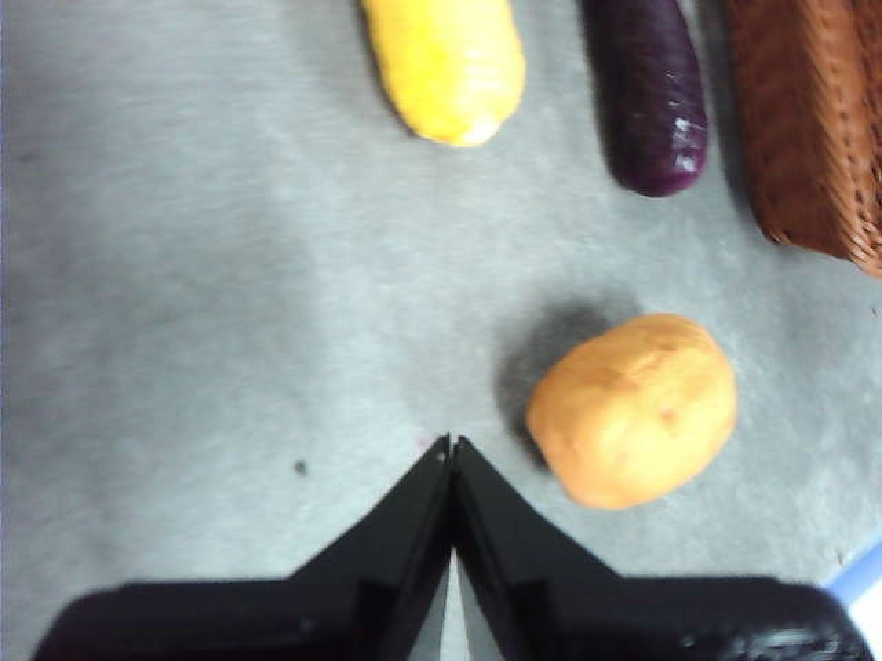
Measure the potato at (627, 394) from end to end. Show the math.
Physical size ~ 5.9 cm
Edges: (595, 337), (679, 485)
Apparent size = sqrt((679 - 595)**2 + (485 - 337)**2) = 170 px
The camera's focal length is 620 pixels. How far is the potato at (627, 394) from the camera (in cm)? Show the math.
Distance from the camera = focal length * physical size / apparent size = 620 * 5.9 / 170 = 21.5 cm
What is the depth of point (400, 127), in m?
0.225
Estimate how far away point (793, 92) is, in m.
0.303
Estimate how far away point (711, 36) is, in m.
0.339
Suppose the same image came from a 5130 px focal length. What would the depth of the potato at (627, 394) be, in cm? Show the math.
Distance from the camera = focal length * physical size / apparent size = 5130 * 5.9 / 170 = 178.0 cm
